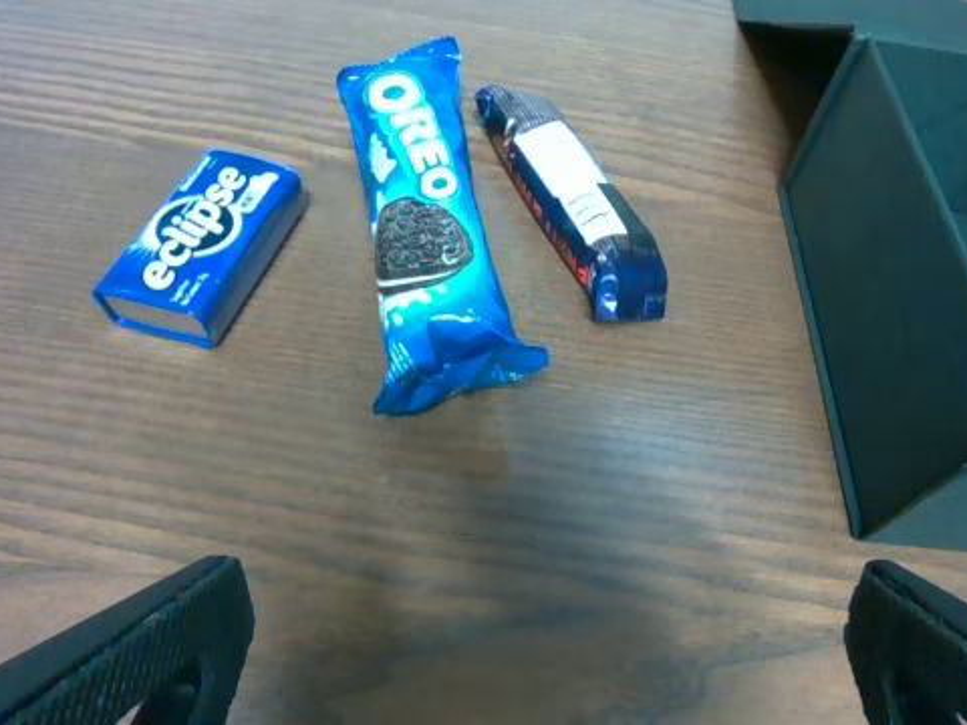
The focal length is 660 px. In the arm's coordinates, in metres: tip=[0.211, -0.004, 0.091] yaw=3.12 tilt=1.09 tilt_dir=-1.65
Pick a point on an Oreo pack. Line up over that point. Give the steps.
Oreo pack: at (456, 351)
Spot straight below the gripper: (494, 706)
Gap right in the image ≈ -0.019 m
Gap up in the image ≈ 0.094 m
Image right, in the arm's axes = (cos(yaw), sin(yaw)) = (cos(3.12), sin(3.12)) = (-1.000, 0.022)
Image up, in the arm's axes = (-sin(yaw), cos(yaw)) = (-0.022, -1.000)
Move = gap right · image right + gap up · image up = -0.019 · (-1.000, 0.022) + 0.094 · (-0.022, -1.000) = (0.017, -0.094) m
New position = tip + move = (0.211, -0.004) + (0.017, -0.094) = (0.228, -0.098) m
Length of the move = √(0.017² + (-0.094)²) = 0.096 m
Already lined up (within 0.02 m)? 0.096 ≥ 0.02, so no
